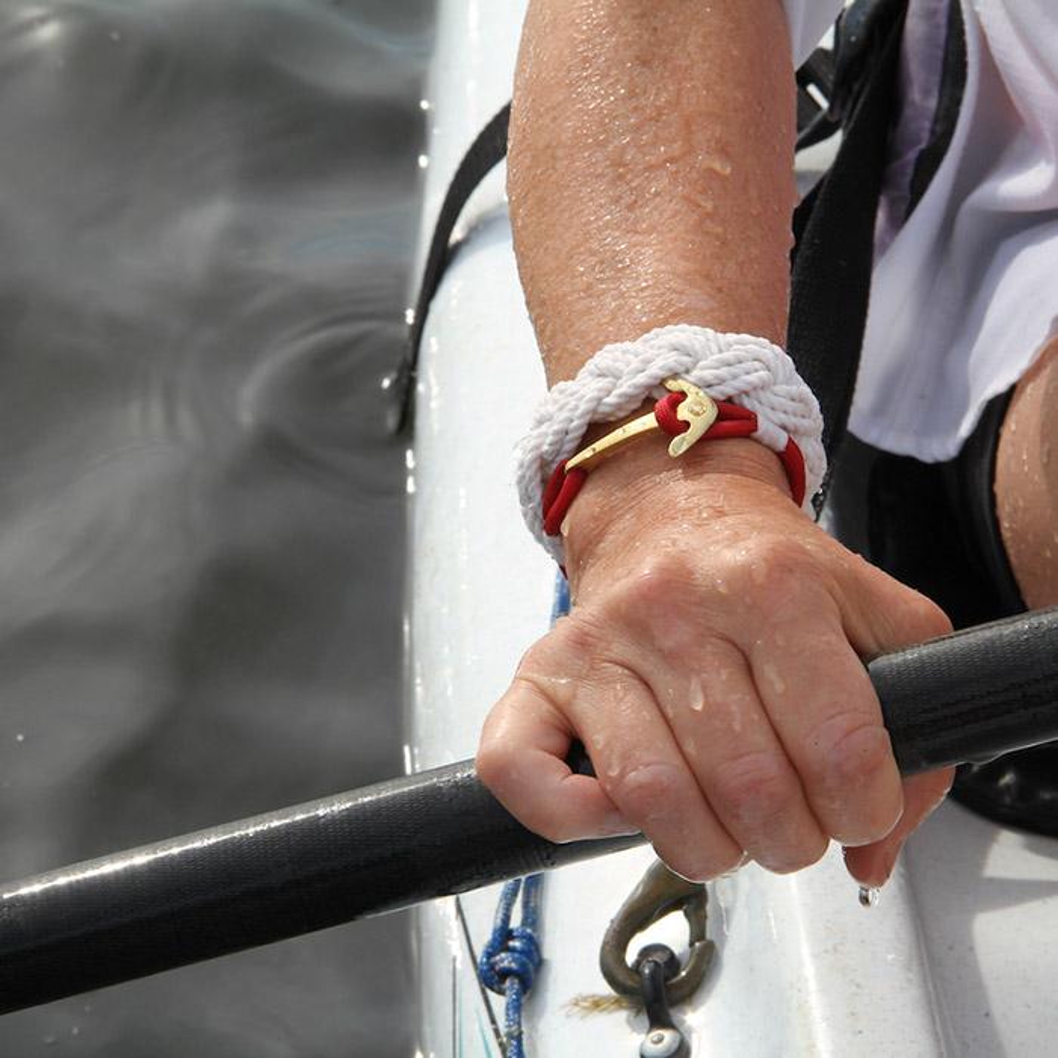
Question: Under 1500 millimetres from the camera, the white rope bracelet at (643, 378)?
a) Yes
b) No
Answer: a)

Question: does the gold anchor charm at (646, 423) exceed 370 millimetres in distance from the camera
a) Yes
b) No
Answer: a)

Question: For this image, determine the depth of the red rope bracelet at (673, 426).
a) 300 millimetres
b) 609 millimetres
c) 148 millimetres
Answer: b)

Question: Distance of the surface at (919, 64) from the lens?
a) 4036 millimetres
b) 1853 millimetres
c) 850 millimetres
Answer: c)

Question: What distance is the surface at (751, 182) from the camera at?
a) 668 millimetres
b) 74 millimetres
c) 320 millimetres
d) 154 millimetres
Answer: a)

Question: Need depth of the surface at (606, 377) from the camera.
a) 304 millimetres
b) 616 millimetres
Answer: b)

